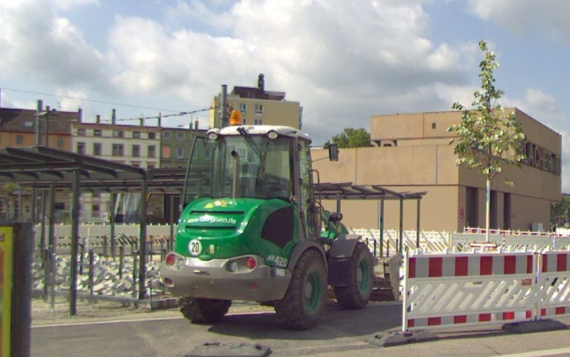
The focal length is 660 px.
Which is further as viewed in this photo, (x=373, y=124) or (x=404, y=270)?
(x=373, y=124)

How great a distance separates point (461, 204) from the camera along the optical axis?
28.8 meters

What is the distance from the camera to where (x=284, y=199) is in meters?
9.20

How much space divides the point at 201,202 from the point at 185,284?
1020mm

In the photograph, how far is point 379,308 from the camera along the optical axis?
10.2 m

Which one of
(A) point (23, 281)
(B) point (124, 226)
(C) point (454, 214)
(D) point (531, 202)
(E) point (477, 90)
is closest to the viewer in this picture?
(A) point (23, 281)

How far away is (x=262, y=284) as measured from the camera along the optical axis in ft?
27.6

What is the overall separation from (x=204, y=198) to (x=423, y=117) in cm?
3144

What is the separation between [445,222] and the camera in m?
28.2

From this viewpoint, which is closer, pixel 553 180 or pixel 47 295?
pixel 47 295

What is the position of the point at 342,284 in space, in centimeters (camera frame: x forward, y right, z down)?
(1057, 92, 163)

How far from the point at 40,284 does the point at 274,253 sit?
7.23 meters

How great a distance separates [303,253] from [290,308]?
728 millimetres

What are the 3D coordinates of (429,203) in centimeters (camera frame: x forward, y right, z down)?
(2861, 632, 104)

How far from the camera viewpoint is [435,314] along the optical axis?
8.47 metres

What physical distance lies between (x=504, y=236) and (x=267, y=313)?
56.2 ft

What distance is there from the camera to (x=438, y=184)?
28408mm

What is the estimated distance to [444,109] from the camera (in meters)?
38.0

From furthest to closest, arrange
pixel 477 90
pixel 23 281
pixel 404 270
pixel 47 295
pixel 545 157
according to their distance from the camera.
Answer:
pixel 545 157 → pixel 477 90 → pixel 23 281 → pixel 47 295 → pixel 404 270

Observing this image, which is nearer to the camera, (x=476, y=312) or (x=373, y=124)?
(x=476, y=312)

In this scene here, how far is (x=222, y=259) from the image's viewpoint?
27.6ft

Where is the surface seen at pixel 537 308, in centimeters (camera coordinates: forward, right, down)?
(906, 362, 180)

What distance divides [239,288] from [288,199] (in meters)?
1.45
